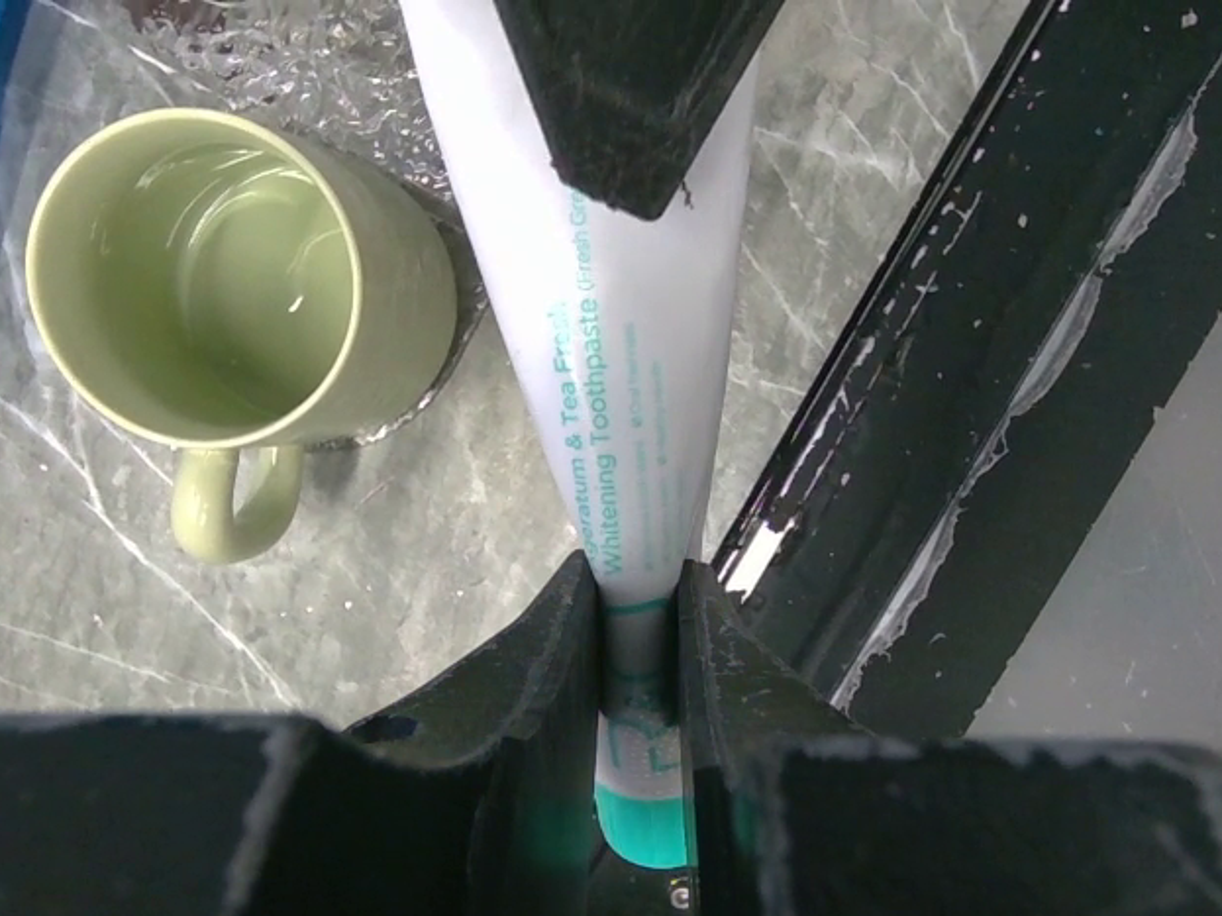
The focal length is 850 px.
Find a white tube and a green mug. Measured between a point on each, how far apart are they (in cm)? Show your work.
White tube: at (612, 285), depth ≈ 11.2 cm
Green mug: at (242, 273), depth ≈ 31.1 cm
Difference across the image ≈ 16.2 cm
Depth difference = 31.1 - 11.2 = 19.9 cm
Distance = √(difference across the image² + depth difference²) = √(16.2² + 19.9²) = 25.7 cm
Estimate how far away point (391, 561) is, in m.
0.33
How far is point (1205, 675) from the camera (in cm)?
34.8
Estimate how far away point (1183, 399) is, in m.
0.33
